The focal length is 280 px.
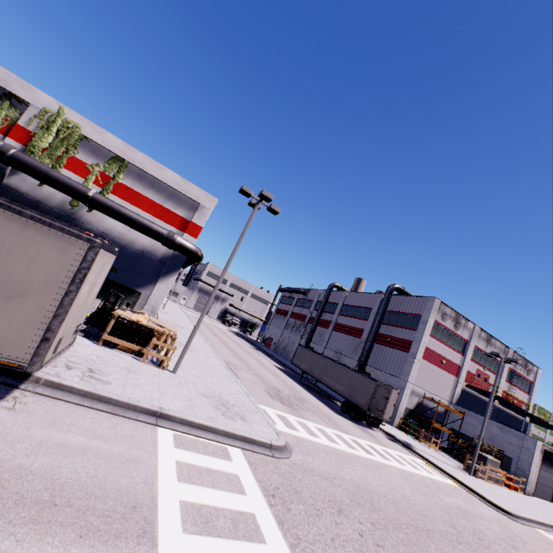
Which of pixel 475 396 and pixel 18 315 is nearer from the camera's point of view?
pixel 18 315

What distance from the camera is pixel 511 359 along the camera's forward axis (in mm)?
22703

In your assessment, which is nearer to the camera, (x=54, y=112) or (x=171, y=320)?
(x=54, y=112)

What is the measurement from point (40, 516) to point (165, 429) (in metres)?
4.30

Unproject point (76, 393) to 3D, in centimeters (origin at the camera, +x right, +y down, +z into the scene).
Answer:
(-571, 334, 789)

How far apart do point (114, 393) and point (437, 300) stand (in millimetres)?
33076

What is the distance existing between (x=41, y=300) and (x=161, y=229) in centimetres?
1372

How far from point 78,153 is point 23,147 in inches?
104

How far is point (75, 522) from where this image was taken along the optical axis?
173 inches

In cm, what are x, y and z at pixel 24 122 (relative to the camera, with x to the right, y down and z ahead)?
(-1492, -913, 1638)

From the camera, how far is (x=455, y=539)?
32.8ft

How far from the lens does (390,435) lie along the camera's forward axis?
2389 cm

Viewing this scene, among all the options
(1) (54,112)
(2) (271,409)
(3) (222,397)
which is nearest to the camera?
(3) (222,397)

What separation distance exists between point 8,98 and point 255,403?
22481mm

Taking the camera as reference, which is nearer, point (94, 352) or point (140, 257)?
point (94, 352)

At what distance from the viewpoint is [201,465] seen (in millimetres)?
7434

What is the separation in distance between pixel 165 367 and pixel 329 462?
843cm

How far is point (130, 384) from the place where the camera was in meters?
9.73

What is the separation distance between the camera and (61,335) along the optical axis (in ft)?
19.4

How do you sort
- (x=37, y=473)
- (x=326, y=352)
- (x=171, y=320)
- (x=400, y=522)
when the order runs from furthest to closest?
(x=326, y=352)
(x=171, y=320)
(x=400, y=522)
(x=37, y=473)

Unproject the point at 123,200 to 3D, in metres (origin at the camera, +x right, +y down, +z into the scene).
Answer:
(-10.25, -5.08, 18.58)

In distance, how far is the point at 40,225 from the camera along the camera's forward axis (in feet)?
17.3

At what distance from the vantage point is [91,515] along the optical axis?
4625mm
